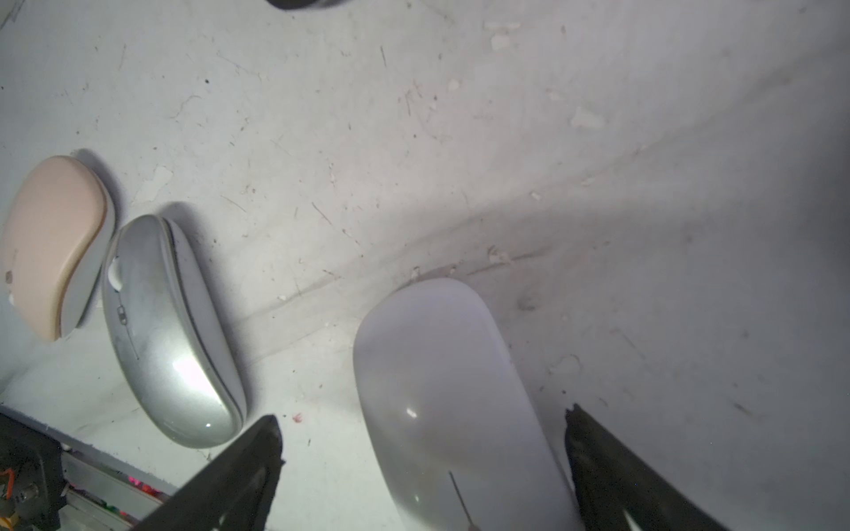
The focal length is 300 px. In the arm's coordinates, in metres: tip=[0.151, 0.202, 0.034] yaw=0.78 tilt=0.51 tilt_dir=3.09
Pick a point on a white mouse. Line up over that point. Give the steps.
White mouse: at (442, 376)
Spot straight below the gripper: (422, 432)
Offset right in the image ≈ 0.006 m
Offset up in the image ≈ 0.019 m
Image right, in the arm's axes = (cos(yaw), sin(yaw)) = (cos(0.78), sin(0.78)) = (0.711, 0.703)
Image up, in the arm's axes = (-sin(yaw), cos(yaw)) = (-0.703, 0.711)
Move = offset right × image right + offset up × image up = 0.006 × (0.711, 0.703) + 0.019 × (-0.703, 0.711) = (-0.009, 0.018) m
Goal = tip + move = (0.151, 0.202) + (-0.009, 0.018) = (0.142, 0.220) m
Length of the move = √((-0.009)² + 0.018²) = 0.02012 m
Lined up already (within 0.02 m)? 0.02012 ≥ 0.02, so no
